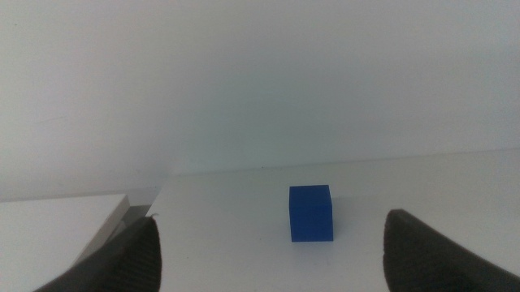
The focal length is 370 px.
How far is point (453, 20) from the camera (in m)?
0.542
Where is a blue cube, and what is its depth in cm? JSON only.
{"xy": [309, 197], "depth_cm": 44.5}
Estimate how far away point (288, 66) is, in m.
0.579
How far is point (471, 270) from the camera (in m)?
0.079
